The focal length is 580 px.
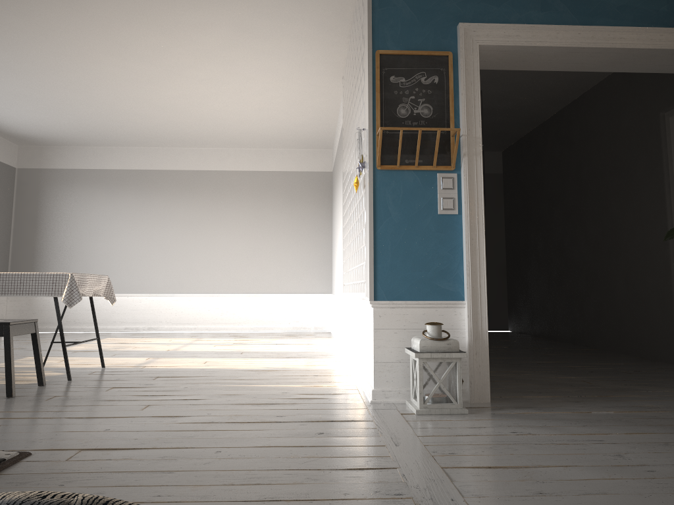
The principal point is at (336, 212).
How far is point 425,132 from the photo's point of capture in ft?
12.0

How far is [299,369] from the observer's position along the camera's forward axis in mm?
4848

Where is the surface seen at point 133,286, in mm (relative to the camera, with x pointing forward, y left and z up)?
(9324, 3251, -1180)

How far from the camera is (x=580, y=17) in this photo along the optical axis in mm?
3831

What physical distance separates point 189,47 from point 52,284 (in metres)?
2.62

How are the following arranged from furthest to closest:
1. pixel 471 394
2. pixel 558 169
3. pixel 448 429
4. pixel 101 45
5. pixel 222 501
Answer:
1. pixel 558 169
2. pixel 101 45
3. pixel 471 394
4. pixel 448 429
5. pixel 222 501

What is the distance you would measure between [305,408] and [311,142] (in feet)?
21.1

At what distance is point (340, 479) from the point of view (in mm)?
2055

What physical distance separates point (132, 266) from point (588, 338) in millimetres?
6760

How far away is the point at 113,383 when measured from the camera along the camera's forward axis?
4.16 m

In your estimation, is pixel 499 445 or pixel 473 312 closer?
pixel 499 445

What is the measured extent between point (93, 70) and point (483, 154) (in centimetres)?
453

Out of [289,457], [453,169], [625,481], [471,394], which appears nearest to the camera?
[625,481]

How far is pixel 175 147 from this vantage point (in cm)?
965

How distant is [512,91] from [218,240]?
513 centimetres

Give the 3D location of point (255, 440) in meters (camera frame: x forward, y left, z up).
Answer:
(2.57, 0.36, -1.01)

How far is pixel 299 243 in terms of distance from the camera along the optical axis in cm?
955

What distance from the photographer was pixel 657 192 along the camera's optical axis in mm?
5471

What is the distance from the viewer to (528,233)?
8.69 meters

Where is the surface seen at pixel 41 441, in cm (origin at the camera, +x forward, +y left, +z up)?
(254, 129, -100)

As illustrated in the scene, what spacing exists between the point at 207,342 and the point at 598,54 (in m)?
5.59

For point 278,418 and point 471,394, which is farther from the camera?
point 471,394

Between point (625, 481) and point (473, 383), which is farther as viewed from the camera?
point (473, 383)
